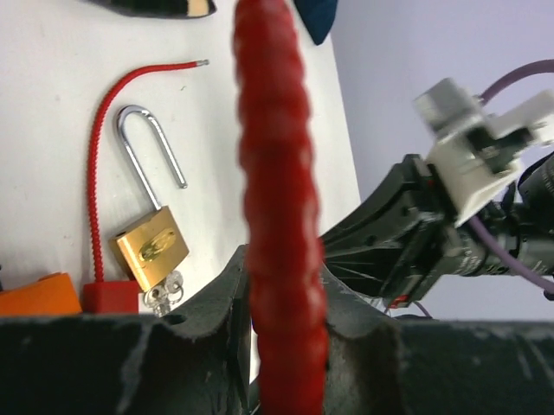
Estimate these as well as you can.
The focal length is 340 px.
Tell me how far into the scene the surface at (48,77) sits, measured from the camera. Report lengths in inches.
Depth: 8.5 inches.
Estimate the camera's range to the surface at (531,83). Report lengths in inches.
Depth: 24.8 inches.
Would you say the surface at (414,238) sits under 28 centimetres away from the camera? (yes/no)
Yes
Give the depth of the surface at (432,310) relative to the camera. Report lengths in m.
It's roughly 0.793 metres from the lens.
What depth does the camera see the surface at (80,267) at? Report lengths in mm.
It's roughly 217 millimetres from the lens.
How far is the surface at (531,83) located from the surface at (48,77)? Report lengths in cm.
76.1 centimetres
